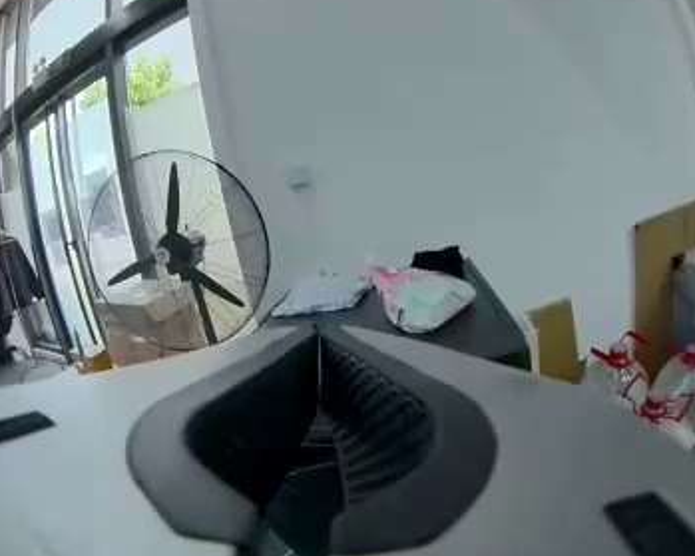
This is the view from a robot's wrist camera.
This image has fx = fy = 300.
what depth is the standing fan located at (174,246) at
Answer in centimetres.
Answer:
The standing fan located at (174,246) sits about 138.9 centimetres away.
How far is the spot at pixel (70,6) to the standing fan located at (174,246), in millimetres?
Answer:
It comes to 3839 millimetres.
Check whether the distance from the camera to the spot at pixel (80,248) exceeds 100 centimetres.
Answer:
Yes.
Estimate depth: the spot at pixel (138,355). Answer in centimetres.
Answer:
The depth is 199.5 centimetres.
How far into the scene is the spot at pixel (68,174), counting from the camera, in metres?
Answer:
Roughly 2.461 metres from the viewpoint.
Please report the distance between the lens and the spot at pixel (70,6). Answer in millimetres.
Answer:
The depth is 1748 millimetres.
